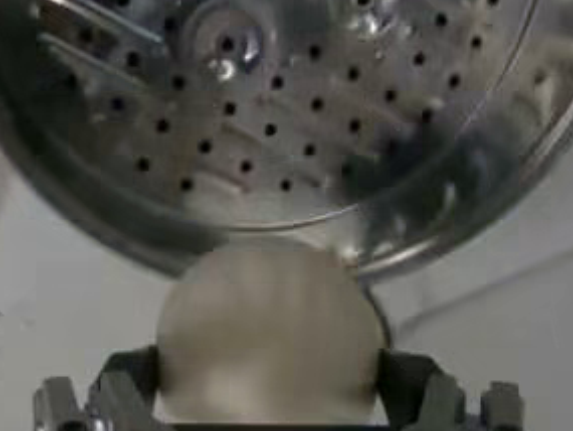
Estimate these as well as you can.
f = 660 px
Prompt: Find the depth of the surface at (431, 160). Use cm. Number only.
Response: 35.4

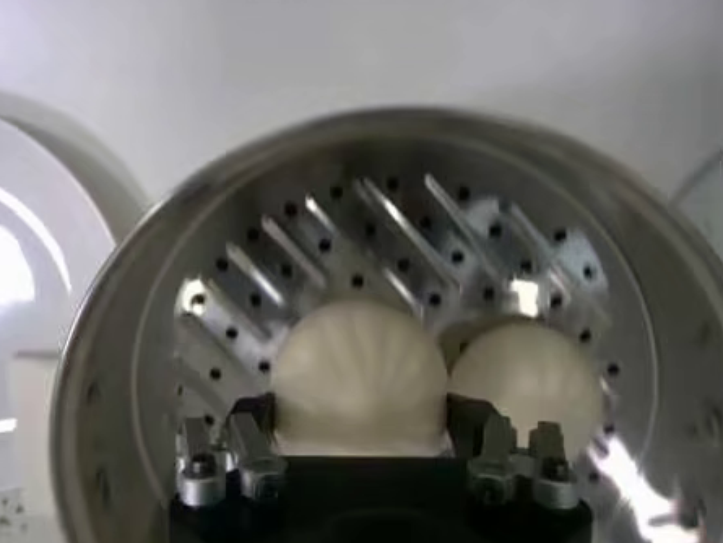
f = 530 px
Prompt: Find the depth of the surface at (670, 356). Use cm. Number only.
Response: 26.7

